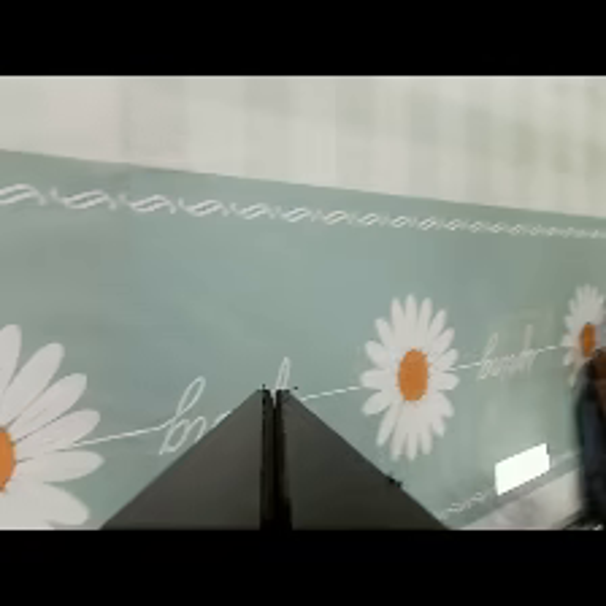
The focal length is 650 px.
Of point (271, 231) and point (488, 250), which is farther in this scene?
point (488, 250)

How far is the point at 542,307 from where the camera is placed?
622 mm

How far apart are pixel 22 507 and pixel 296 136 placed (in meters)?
0.26

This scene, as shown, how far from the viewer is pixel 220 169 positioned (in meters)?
0.36

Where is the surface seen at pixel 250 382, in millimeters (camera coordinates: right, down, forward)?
(-19, 40, 377)

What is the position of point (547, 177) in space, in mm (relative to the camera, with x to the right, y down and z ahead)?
(256, -132, 628)

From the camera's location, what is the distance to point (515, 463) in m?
0.59

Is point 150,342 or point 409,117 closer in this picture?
point 150,342

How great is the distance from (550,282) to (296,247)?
13.52 inches

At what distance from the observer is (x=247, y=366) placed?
375mm

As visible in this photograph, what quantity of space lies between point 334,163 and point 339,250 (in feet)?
0.18

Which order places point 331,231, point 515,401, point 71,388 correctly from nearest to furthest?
point 71,388 < point 331,231 < point 515,401

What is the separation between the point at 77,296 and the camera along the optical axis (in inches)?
12.01

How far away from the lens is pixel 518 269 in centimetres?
59.0

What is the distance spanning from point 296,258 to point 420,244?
0.13 m

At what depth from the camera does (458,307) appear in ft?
1.72

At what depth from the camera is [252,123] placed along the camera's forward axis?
0.38 m

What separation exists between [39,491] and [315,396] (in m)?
0.18

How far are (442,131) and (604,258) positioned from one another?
1.078ft

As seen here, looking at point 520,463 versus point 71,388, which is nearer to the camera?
point 71,388

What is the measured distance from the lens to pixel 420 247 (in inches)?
19.23

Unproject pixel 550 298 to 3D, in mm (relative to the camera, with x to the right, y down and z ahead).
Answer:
(261, -14, 633)

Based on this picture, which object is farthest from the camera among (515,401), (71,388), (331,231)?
(515,401)
